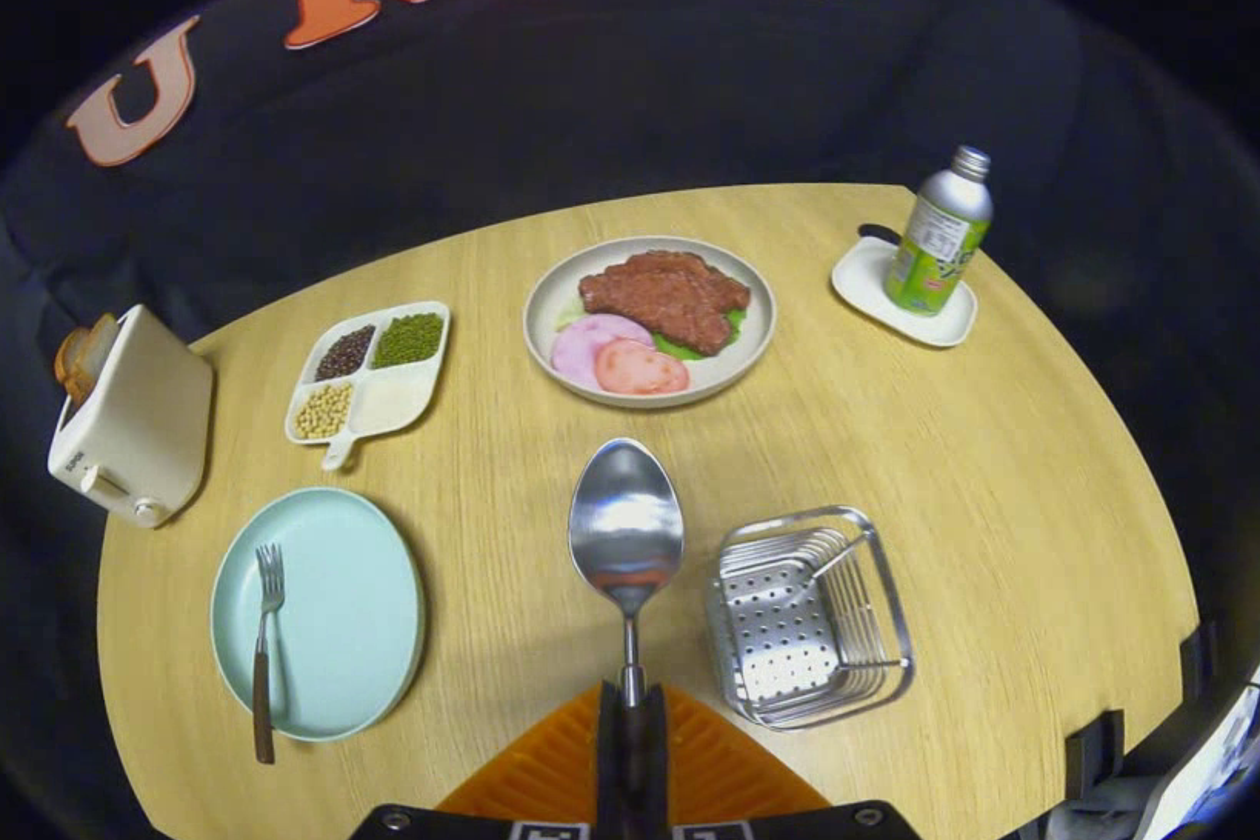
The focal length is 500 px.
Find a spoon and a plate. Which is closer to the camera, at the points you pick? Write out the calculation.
Spoon: pixel (626, 536), depth: about 15.3 cm
Plate: pixel (337, 605), depth: about 30.9 cm
Depths: 15.3 < 30.9
Answer: spoon
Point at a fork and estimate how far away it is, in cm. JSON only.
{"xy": [265, 648], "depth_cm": 27.5}
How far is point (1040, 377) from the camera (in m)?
0.327
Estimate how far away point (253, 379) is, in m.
0.451
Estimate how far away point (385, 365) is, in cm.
39.8
